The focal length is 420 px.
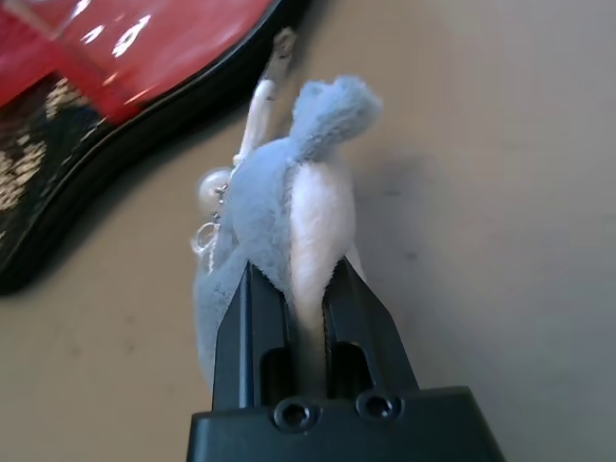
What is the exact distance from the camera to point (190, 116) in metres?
0.219

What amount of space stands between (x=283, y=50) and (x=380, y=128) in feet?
0.209

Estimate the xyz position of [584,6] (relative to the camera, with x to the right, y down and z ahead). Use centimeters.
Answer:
(12.0, -9.7, 18.3)

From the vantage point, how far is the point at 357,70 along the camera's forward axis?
20.5 cm

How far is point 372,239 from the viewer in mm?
192

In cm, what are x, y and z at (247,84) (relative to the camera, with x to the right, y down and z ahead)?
(-3.2, -7.8, 21.9)

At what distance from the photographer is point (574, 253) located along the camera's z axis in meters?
0.174

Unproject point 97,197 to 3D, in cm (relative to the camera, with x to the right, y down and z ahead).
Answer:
(-11.9, -1.9, 23.0)

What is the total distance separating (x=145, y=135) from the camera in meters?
0.217

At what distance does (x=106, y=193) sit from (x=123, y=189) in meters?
0.010

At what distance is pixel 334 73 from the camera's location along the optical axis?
20.8cm

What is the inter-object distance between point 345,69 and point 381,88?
0.021 m

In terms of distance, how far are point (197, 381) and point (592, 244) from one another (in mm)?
185

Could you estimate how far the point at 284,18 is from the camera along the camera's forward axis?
0.207 meters

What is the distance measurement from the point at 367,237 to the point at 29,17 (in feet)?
0.755

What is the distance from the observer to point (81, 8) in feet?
0.745

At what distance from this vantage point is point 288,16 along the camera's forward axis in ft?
0.683
